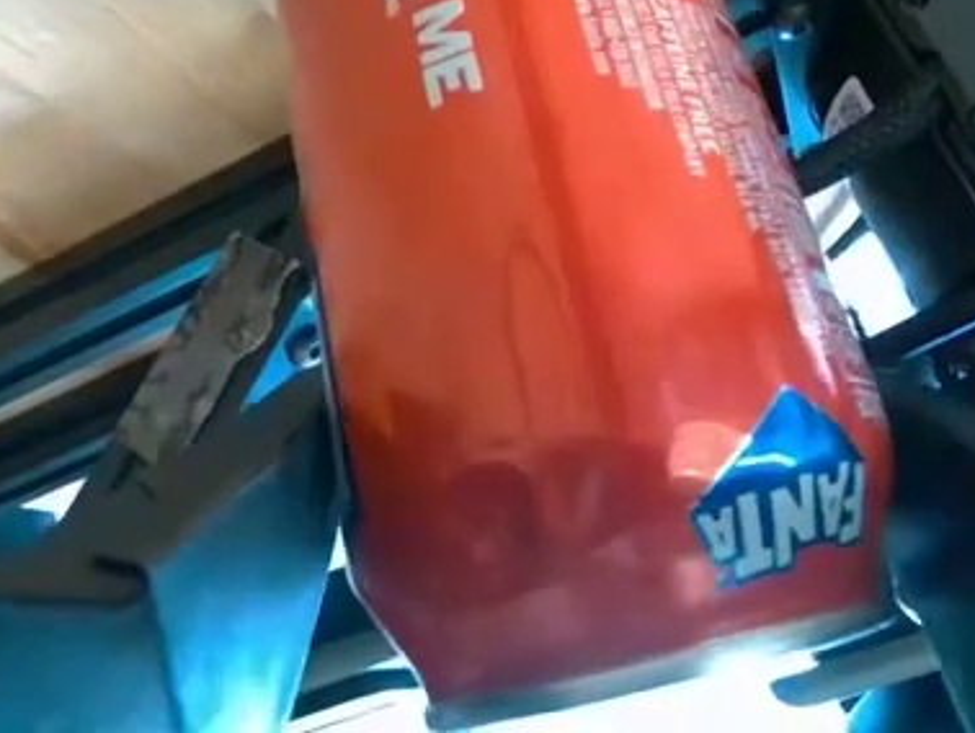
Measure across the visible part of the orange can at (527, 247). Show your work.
True size: about 5.6 cm
Endpoints: (316, 274), (805, 213)
Size in pixels = sqrt((805 - 316)^2 + (274 - 213)^2) = 493 px
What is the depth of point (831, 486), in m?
0.08
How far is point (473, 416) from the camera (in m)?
0.08
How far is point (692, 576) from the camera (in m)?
0.08
